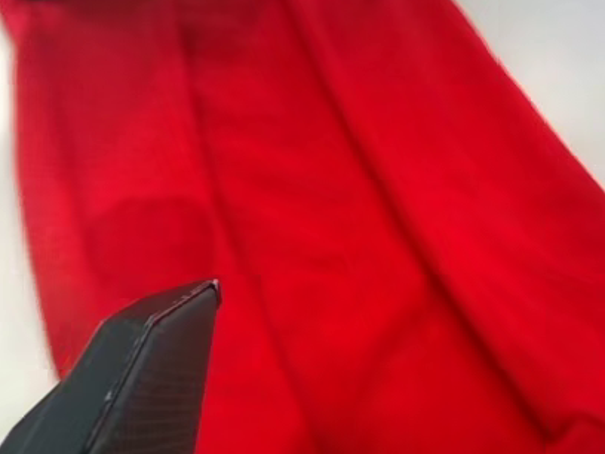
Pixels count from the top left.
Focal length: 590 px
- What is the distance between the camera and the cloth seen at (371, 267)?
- Roughly 19.3 centimetres from the viewpoint.
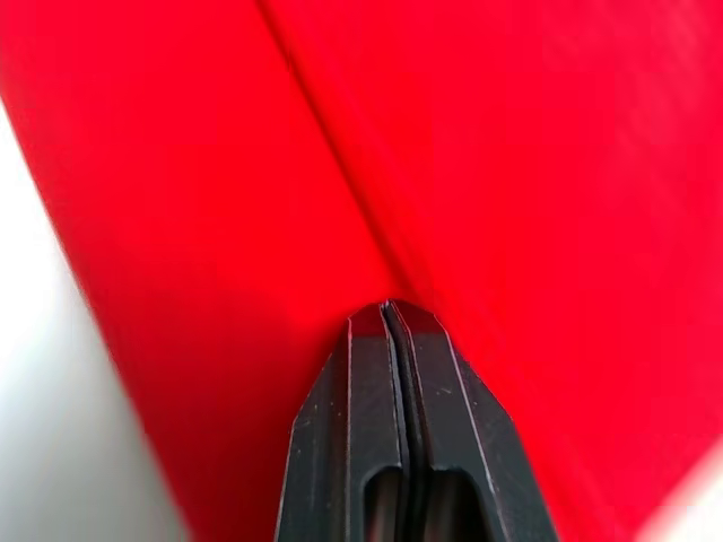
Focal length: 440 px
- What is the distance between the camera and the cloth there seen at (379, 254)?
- Roughly 9.7 centimetres from the viewpoint.
